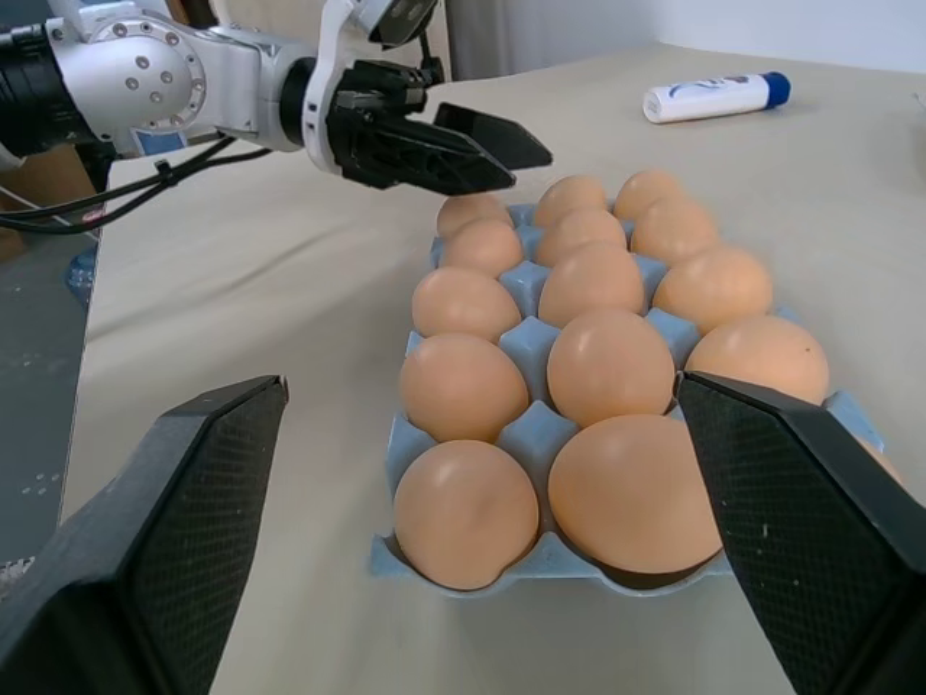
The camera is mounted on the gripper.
<question>Can I get the width of the egg @ (468,513)? A rough figure will do.</question>
<answer>4 centimeters.</answer>
<question>Find the depth of the egg @ (468,513). A rough figure will do.</question>
<answer>15 centimeters.</answer>
